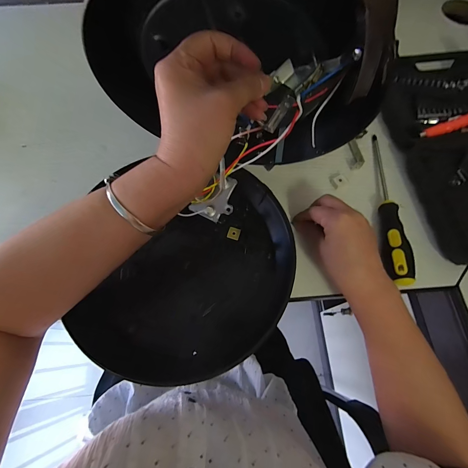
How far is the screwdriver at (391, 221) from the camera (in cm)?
34.5
